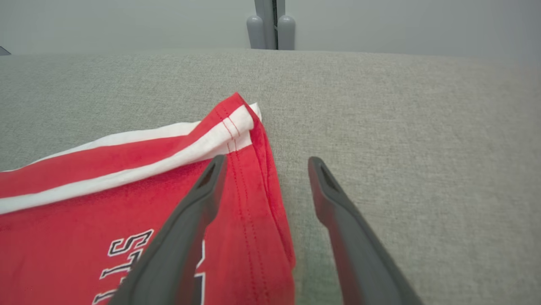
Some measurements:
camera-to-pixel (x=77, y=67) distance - 24.8 centimetres.
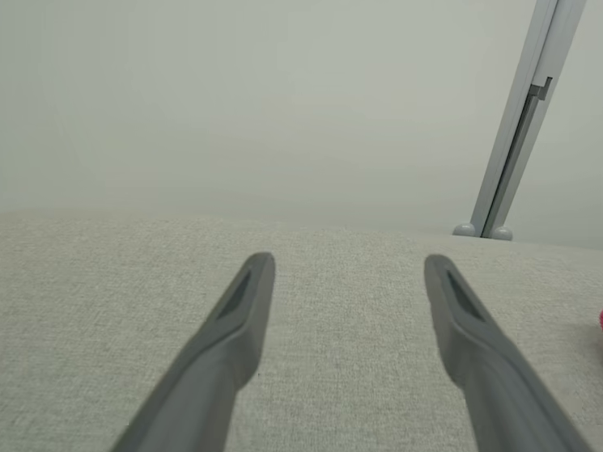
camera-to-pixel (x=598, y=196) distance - 64.0 centimetres.
